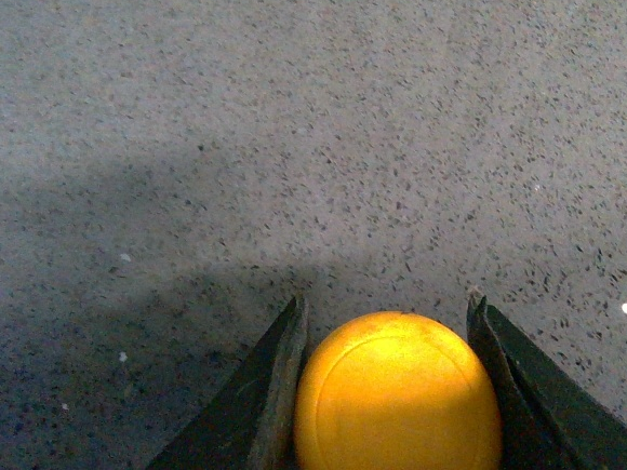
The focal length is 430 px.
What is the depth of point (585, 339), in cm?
15.2
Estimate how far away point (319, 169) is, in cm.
18.9
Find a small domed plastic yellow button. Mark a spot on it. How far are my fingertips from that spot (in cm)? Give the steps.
Where the fingertips would meet: at (383, 307), depth ≈ 10.2 cm
Small domed plastic yellow button: at (397, 394), depth ≈ 7.6 cm
Forward = object depth - fingertip depth = 7.6 - 10.2 = -2.6 cm
Right of the fingertips ≈ 0.0 cm
Down from the fingertips ≈ 1.0 cm
Straight-line distance = sqrt(forward^2 + right^2 + down^2) = sqrt((-2.6)^2 + 0.0^2 + 1.0^2) = 2.8 cm
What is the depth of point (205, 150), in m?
0.193
